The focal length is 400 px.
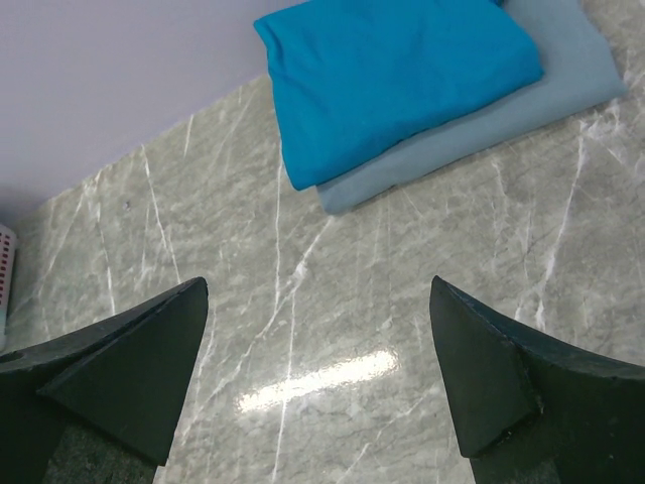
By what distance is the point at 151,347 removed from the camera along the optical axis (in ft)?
0.342

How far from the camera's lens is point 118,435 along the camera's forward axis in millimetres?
89

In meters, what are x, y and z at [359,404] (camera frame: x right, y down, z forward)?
(0.025, 0.142, 0.339)

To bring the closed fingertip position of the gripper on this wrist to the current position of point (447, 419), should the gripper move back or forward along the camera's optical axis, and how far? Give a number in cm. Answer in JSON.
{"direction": "forward", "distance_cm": 15.9}

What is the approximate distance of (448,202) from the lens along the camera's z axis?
0.357m

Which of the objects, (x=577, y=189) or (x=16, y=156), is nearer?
(x=577, y=189)

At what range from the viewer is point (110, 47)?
16.75 inches

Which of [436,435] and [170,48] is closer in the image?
[436,435]

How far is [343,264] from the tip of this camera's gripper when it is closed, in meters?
0.235

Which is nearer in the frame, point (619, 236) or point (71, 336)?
point (71, 336)

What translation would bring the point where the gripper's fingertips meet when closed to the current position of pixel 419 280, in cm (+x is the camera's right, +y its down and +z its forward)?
(8.4, 1.8, 19.9)

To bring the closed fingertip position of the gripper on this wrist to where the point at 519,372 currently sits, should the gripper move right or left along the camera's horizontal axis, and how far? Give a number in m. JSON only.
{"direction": "right", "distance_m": 0.043}

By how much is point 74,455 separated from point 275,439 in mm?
320

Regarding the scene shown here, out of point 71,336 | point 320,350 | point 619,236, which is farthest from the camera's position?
point 320,350

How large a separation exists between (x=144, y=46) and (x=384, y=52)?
10.65 inches

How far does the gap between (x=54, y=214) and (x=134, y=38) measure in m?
0.334

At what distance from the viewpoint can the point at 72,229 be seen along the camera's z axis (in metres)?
0.577

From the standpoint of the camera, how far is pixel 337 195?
0.377 meters

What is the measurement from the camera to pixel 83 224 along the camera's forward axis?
56.9 cm

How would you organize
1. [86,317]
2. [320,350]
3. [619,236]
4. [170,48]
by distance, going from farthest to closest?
[86,317], [170,48], [320,350], [619,236]

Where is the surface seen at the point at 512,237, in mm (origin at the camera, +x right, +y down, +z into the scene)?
(151, -2, 327)

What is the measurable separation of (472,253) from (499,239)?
0.081ft

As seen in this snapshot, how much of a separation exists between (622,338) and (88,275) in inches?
23.37

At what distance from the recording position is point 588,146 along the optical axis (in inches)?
12.70

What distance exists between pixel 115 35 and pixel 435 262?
403mm

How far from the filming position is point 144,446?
10.0 cm

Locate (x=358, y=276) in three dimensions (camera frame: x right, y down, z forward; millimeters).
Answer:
(26, 35, 373)
